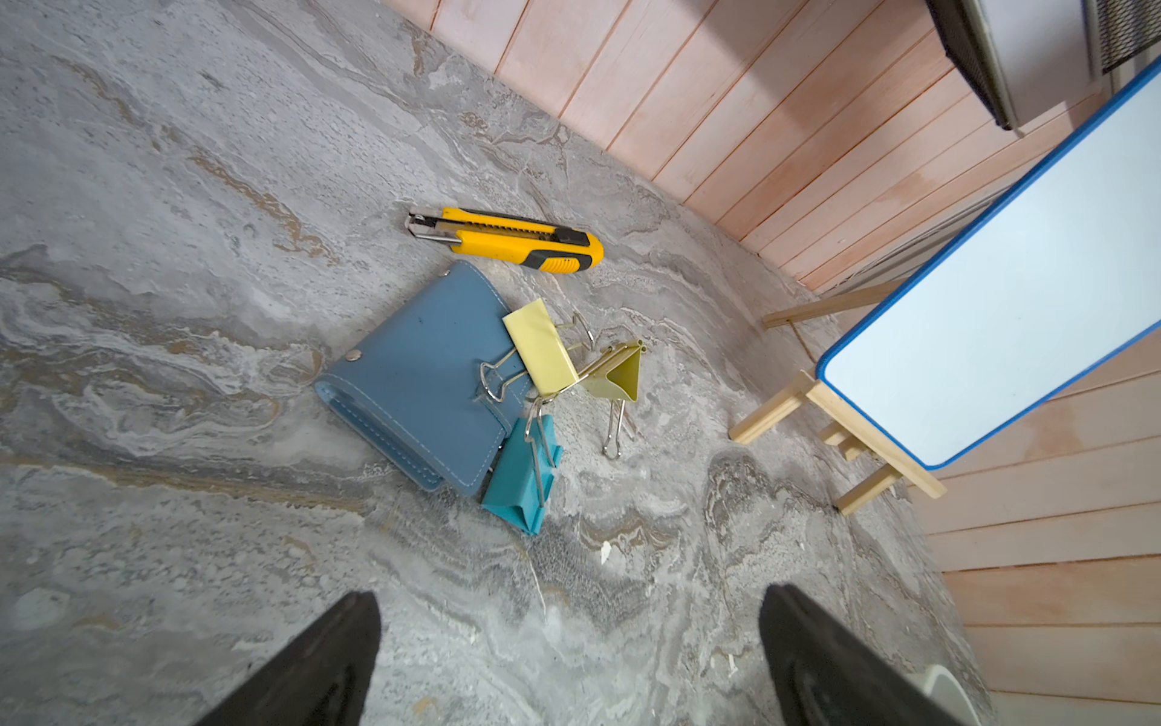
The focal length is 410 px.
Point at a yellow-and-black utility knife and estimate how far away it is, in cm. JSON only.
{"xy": [522, 240], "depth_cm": 27.1}
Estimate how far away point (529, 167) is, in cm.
33.7
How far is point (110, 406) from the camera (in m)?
0.138
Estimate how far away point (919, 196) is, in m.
0.599
